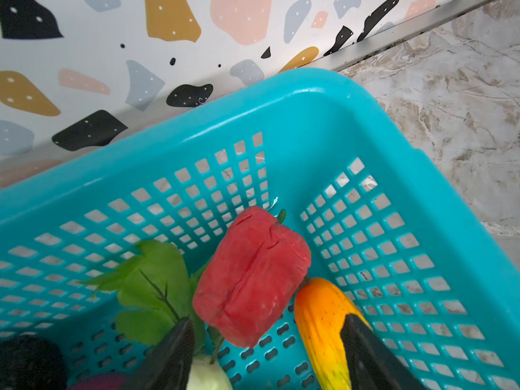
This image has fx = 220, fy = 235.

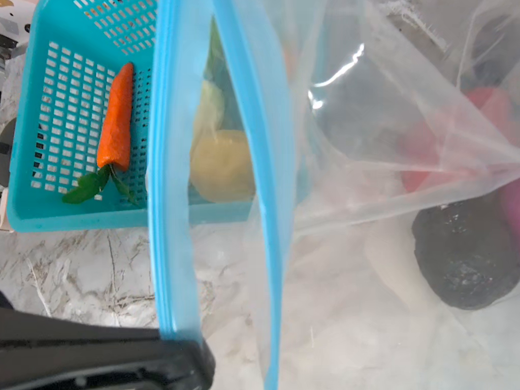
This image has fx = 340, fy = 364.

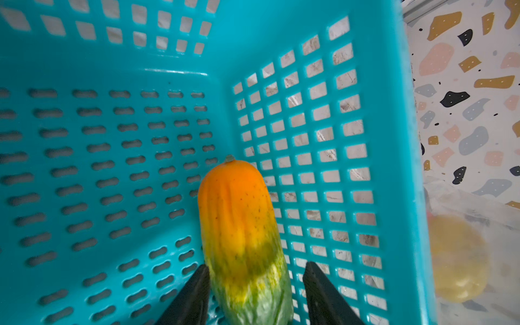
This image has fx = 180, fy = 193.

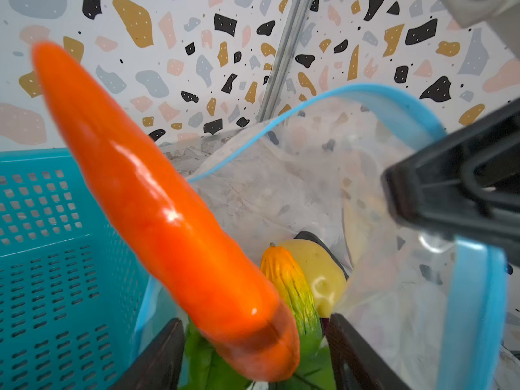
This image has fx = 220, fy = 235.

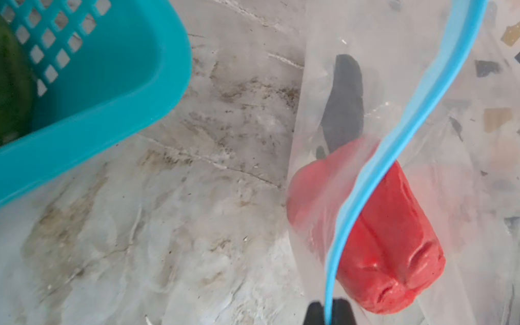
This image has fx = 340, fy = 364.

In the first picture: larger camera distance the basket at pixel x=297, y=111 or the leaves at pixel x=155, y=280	The leaves
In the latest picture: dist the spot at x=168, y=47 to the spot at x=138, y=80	1.7 cm
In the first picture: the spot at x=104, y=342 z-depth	16.0 cm
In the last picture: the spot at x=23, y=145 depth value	11.4 cm
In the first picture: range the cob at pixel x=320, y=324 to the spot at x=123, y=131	24.6 cm
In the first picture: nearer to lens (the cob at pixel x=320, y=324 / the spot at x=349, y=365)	The spot at x=349, y=365
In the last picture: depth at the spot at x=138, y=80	14.4 cm
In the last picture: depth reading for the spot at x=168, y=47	14.5 cm
